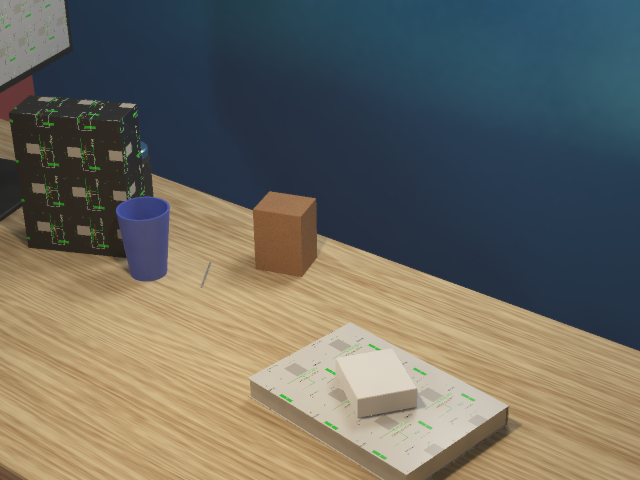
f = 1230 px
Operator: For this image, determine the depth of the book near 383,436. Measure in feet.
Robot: 4.3
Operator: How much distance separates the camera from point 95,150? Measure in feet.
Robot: 5.5
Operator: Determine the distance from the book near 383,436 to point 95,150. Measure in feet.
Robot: 2.0
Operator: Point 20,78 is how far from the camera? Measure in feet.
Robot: 6.4
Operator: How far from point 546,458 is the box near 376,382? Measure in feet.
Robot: 0.7
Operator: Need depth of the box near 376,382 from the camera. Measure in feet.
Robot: 4.5
